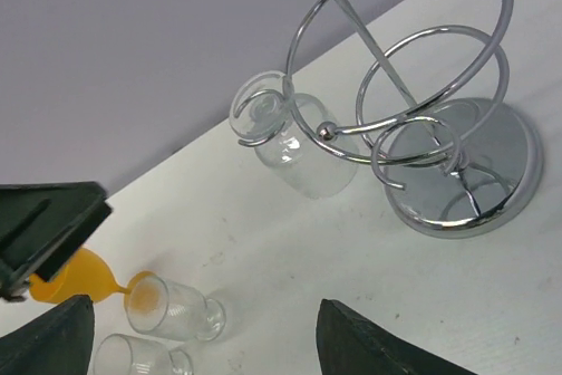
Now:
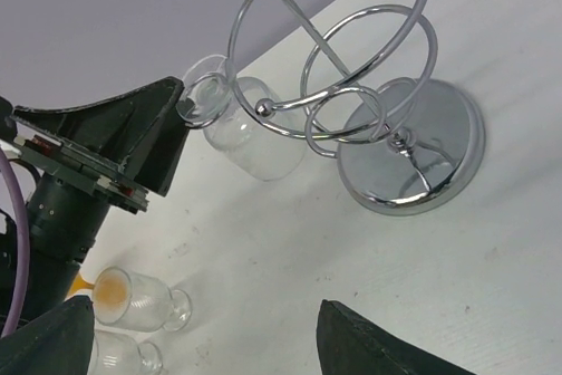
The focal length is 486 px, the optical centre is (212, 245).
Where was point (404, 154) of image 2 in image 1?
[455, 175]
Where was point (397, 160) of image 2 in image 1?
[448, 181]
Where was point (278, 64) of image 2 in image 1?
[328, 76]
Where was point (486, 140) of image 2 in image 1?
[545, 164]
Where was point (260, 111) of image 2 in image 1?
[322, 134]
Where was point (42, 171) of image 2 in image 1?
moved
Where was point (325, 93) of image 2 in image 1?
[393, 120]
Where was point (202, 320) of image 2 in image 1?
[236, 332]
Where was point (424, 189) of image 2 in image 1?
[473, 212]
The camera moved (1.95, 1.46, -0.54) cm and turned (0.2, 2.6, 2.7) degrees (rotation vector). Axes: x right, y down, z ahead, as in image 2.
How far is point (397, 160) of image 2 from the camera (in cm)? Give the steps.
Match in image 1: (448, 181)
Lens distortion: small
With the camera's turn undone = (448, 181) rotated by (-0.2, -2.6, -2.7) degrees = (418, 174)
Shift in x = 418 - 397 = 21 px
Pixels from centre = 418 - 212 = 206 px
Depth = (focal length × move right - pixels from centre × move ahead) / shift = (486 × 1.95 - 206 × (-0.54)) / 21 = (947.7 - (-111.24)) / 21 = 1058.94 / 21 = 50.4 cm
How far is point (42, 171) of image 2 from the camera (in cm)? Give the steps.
Match in image 1: it moved, so can't triangulate
Estimated depth ≈ 35.7 cm
